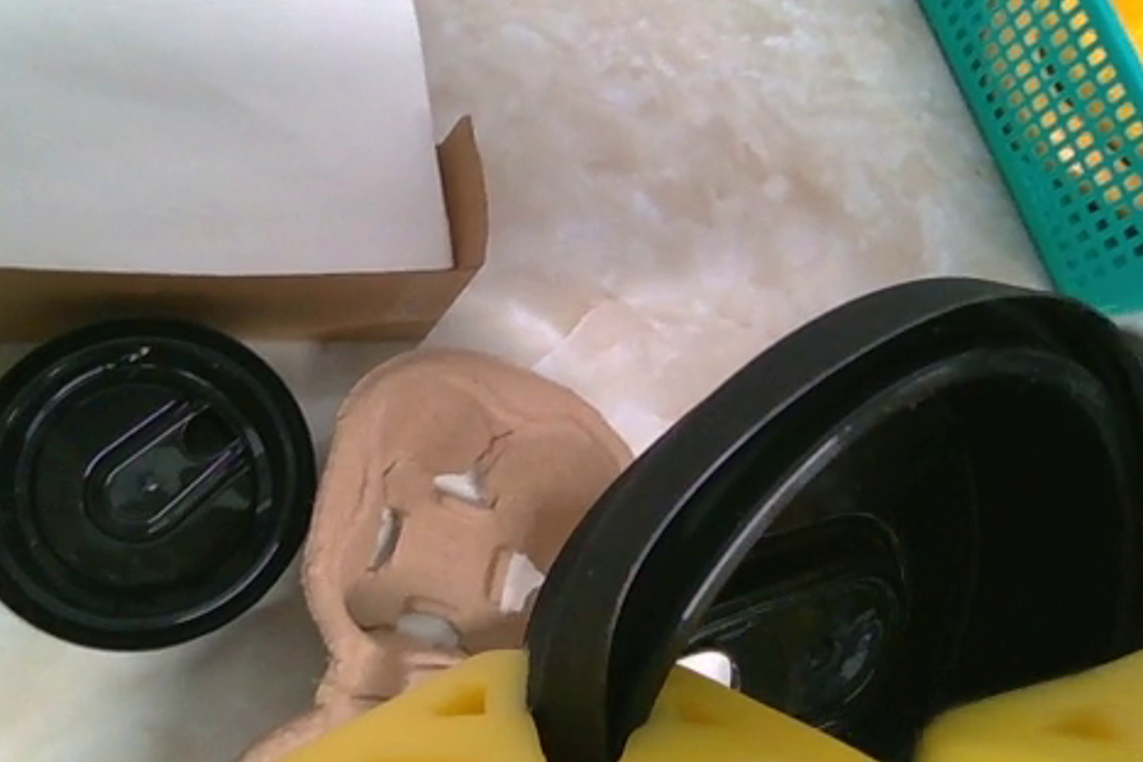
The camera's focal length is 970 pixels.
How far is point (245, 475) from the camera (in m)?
0.280
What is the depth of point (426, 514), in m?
0.326
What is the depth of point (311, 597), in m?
0.258
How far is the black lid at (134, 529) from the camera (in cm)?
26.0
